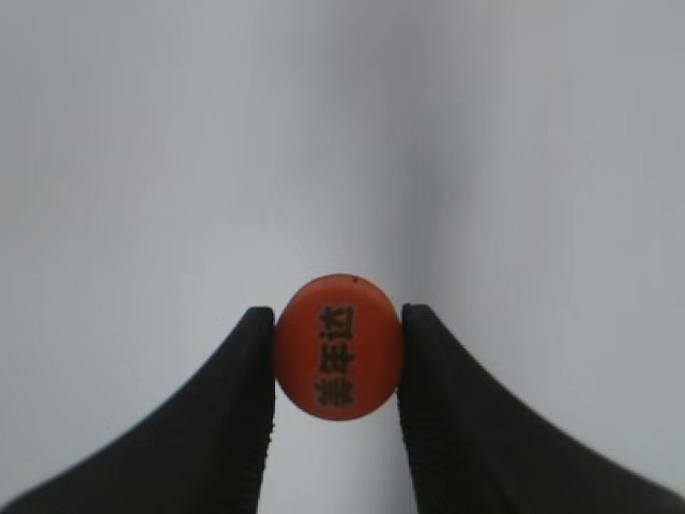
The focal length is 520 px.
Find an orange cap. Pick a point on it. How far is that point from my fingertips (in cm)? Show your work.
Where the fingertips would meet: pixel (339, 347), depth: about 12.1 cm
Orange cap: pixel (339, 345), depth: about 10.8 cm
Ahead = object depth - fingertip depth = 10.8 - 12.1 = -1.3 cm
Right of the fingertips: about 0.0 cm
Down from the fingertips: about -0.3 cm
Total distance = sqrt(ahead^2 + right^2 + down^2) = sqrt((-1.3)^2 + 0.0^2 + (-0.3)^2) = 1.3 cm
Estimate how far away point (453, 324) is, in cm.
32.1
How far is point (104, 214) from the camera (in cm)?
30.9
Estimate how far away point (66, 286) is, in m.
0.312
